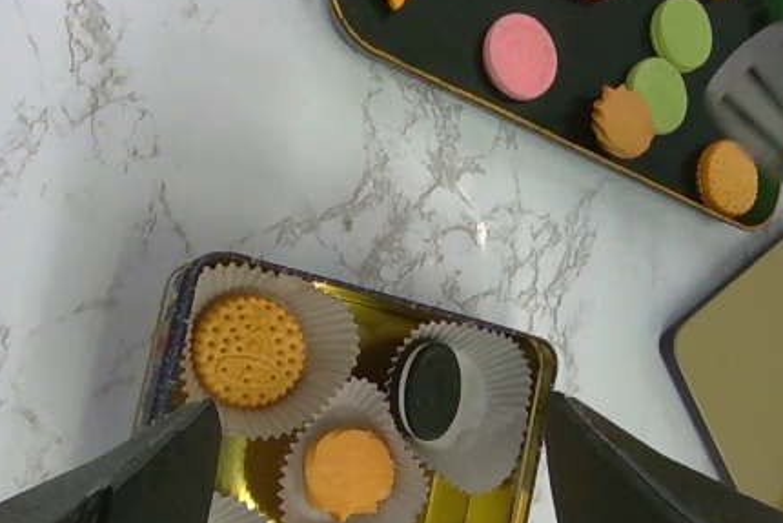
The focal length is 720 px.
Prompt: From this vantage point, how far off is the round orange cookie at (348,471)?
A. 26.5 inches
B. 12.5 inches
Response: B

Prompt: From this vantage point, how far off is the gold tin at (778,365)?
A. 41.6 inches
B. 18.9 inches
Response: B

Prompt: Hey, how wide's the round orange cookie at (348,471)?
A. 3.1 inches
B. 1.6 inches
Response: B

